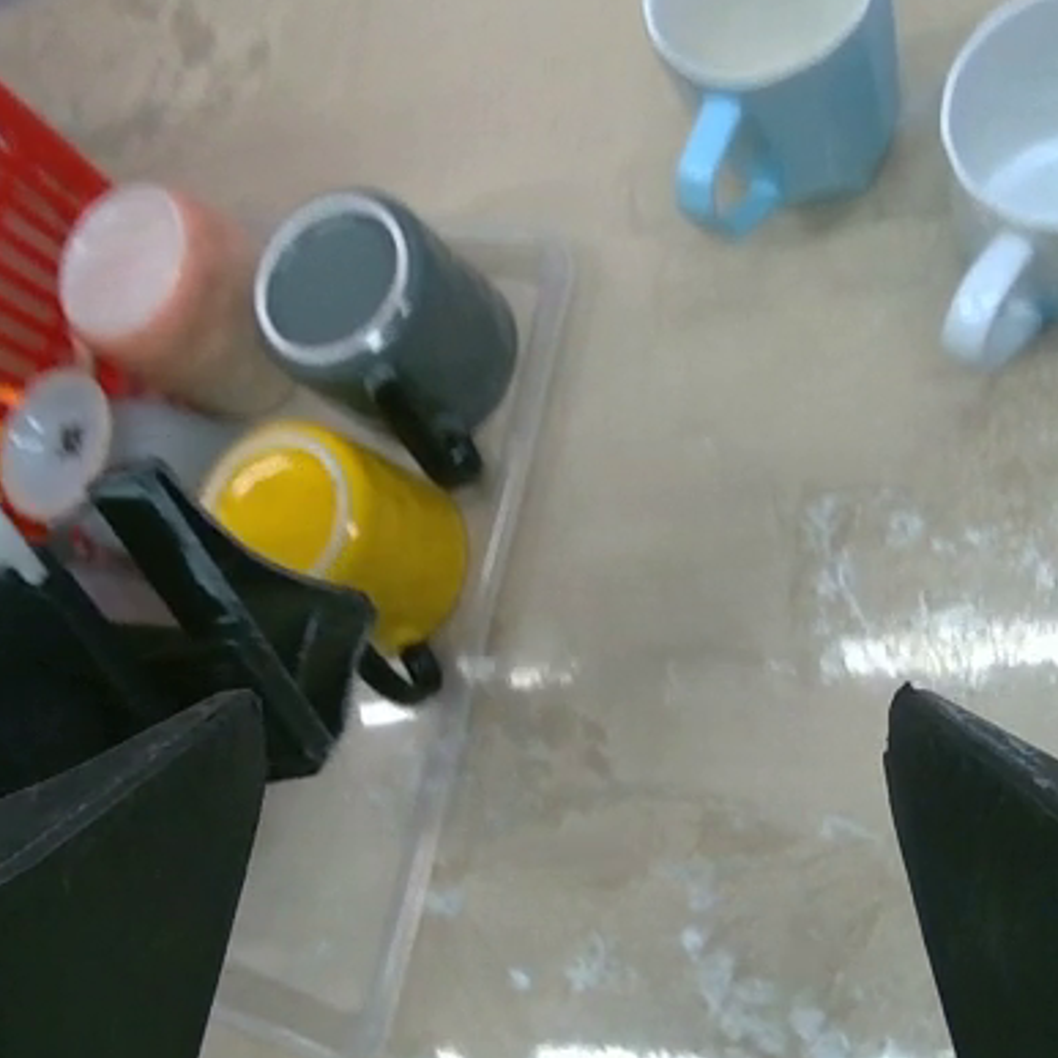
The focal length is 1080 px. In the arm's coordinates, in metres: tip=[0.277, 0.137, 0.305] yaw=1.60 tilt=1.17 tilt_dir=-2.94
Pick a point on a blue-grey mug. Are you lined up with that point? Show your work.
Blue-grey mug: pixel (769, 6)
Spot straight below the gripper: (877, 814)
Error right in the image ≈ -0.004 m
Error up in the image ≈ 0.283 m
Image right, in the arm's axes = (cos(yaw), sin(yaw)) = (cos(1.60), sin(1.60)) = (-0.029, 1.000)
Image up, in the arm's axes = (-sin(yaw), cos(yaw)) = (-1.000, -0.029)
Move = error right * image right + error up * image up = -0.004 * (-0.029, 1.000) + 0.283 * (-1.000, -0.029) = (-0.283, -0.012) m
New position = tip + move = (0.277, 0.137) + (-0.283, -0.012) = (-0.006, 0.125) m
Length of the move = sqrt((-0.283)^2 + (-0.012)^2) = 0.283 m
Lined up (within 0.02 m)? 0.283 >= 0.02, so no
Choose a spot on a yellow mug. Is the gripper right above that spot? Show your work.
Yellow mug: pixel (302, 493)
Spot straight below the gripper: (877, 814)
Error right in the image ≈ -0.197 m
Error up in the image ≈ 0.123 m
Image right, in the arm's axes = (cos(yaw), sin(yaw)) = (cos(1.60), sin(1.60)) = (-0.029, 1.000)
Image up, in the arm's axes = (-sin(yaw), cos(yaw)) = (-1.000, -0.029)
Move = error right * image right + error up * image up = -0.197 * (-0.029, 1.000) + 0.123 * (-1.000, -0.029) = (-0.117, -0.201) m
New position = tip + move = (0.277, 0.137) + (-0.117, -0.201) = (0.160, -0.064) m
Length of the move = sqrt((-0.117)^2 + (-0.201)^2) = 0.233 m
Lined up (within 0.02 m)? 0.233 >= 0.02, so no
